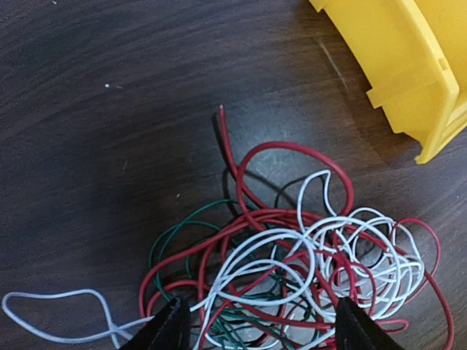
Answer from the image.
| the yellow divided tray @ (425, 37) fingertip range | 15.6 centimetres |
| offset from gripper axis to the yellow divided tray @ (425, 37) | 8.8 centimetres to the right, then 10.8 centimetres up |
